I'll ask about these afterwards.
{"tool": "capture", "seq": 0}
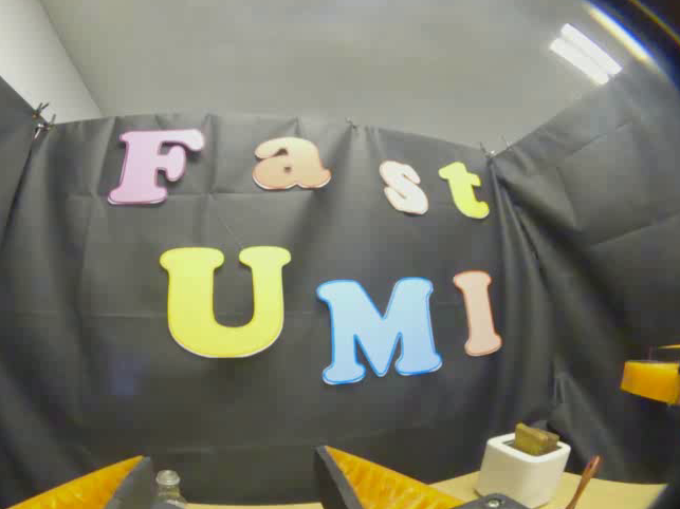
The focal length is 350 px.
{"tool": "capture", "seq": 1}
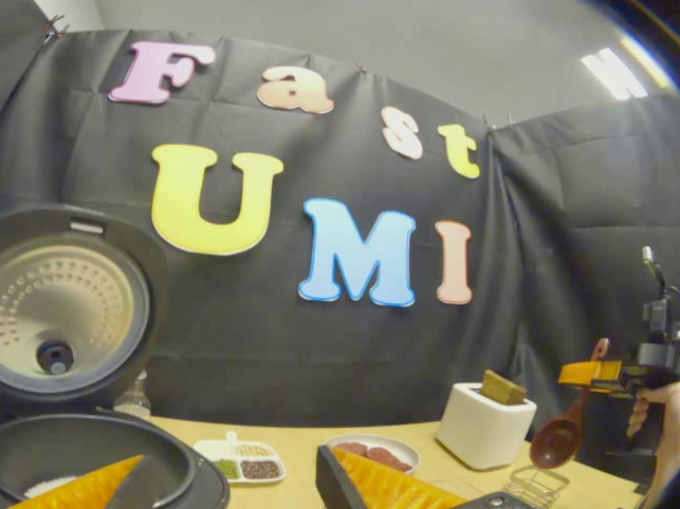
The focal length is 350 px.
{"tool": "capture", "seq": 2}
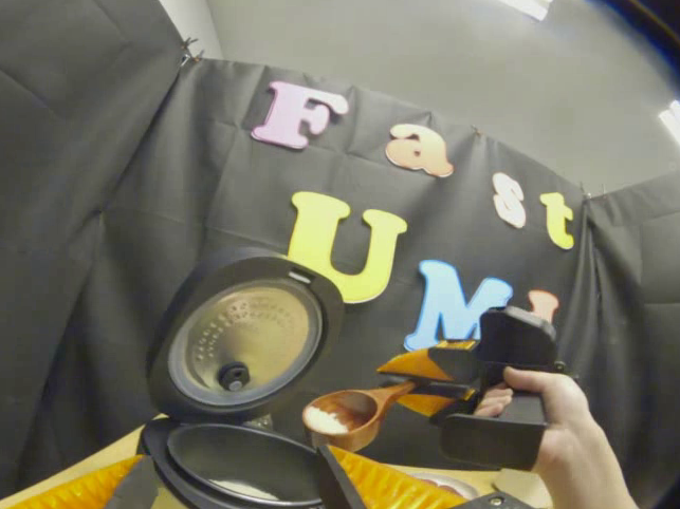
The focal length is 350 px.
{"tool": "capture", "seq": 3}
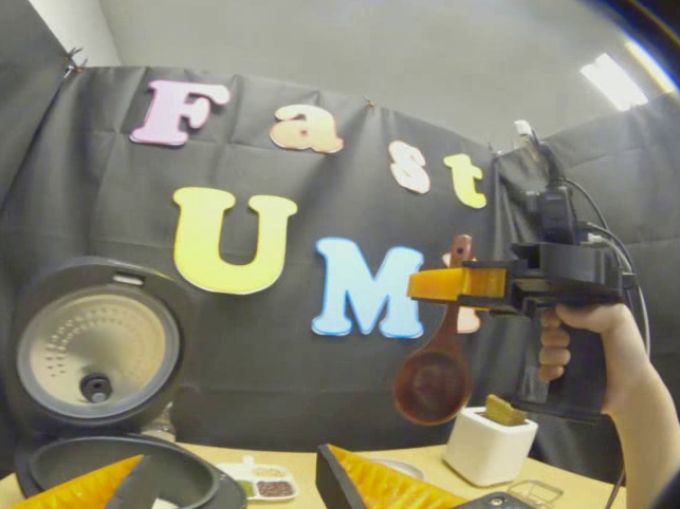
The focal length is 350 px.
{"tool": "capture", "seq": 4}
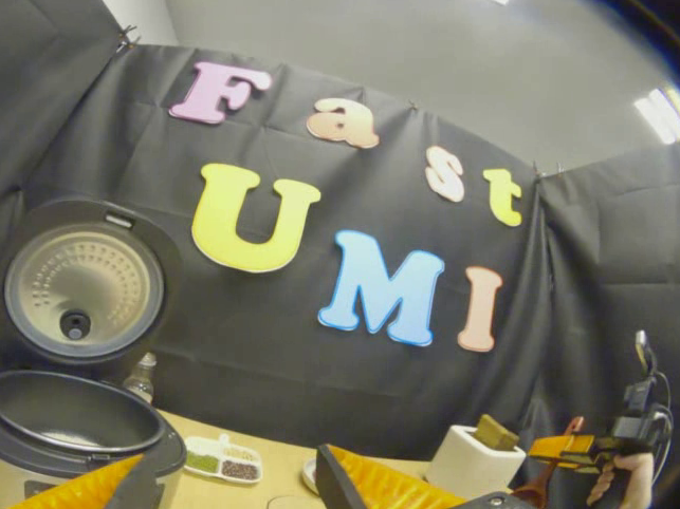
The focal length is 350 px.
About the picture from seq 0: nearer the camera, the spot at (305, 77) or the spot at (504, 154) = the spot at (504, 154)
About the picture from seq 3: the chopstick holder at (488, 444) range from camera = 0.62 meters
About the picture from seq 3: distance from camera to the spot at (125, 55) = 2.07 meters
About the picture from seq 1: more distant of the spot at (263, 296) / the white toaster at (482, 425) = the spot at (263, 296)
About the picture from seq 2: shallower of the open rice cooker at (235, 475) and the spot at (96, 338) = the open rice cooker at (235, 475)
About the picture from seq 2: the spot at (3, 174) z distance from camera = 0.41 meters
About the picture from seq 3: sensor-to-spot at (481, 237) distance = 1.33 meters
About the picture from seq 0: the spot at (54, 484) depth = 0.42 meters
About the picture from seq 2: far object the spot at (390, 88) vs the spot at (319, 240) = the spot at (390, 88)
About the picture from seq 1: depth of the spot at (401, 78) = 1.44 meters
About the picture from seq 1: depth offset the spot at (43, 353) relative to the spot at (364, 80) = -0.95 meters
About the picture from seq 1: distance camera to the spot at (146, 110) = 0.80 meters
